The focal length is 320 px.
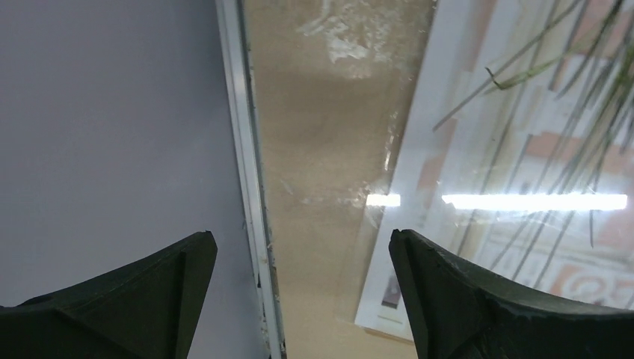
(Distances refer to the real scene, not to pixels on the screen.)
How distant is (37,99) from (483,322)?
17.2 centimetres

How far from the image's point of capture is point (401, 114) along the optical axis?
196 millimetres

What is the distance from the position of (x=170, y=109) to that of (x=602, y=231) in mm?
277

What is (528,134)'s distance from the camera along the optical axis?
0.185 m

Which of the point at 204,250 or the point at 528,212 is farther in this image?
the point at 528,212

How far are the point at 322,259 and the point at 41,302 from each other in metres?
0.192

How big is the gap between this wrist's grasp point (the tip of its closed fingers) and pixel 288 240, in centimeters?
10.2

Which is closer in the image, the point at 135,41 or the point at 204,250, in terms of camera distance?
the point at 204,250

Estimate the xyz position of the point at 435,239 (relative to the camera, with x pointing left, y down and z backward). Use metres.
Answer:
(-0.078, 0.039, -0.220)

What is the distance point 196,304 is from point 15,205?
7.7cm

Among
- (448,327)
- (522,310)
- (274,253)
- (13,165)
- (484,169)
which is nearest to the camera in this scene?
(522,310)

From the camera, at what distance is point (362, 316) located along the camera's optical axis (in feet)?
0.843

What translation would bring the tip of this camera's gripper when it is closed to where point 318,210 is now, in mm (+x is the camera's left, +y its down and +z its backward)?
(-5, -5, -84)

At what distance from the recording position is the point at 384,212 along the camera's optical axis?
22.1cm

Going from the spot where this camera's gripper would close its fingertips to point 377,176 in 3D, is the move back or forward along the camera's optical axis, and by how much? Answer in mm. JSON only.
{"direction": "forward", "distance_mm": 66}

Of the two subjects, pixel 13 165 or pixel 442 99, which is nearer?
pixel 13 165

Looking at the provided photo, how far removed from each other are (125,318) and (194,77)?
0.571ft

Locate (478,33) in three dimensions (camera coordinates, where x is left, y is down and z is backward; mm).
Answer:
(-85, -81, -172)

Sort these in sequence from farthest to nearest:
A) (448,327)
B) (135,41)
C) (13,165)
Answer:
1. (135,41)
2. (13,165)
3. (448,327)

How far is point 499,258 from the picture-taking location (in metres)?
0.215

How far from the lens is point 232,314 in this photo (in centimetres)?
27.7

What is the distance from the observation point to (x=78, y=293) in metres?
0.075

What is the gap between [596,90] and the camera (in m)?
0.170

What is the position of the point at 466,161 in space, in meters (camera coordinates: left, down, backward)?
(-0.090, -0.013, -0.198)

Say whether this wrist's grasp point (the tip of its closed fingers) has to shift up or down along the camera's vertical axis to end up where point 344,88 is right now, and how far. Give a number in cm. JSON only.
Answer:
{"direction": "up", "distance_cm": 8.3}

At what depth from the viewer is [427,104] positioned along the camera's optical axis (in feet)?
0.626

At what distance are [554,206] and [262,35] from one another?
0.682 feet
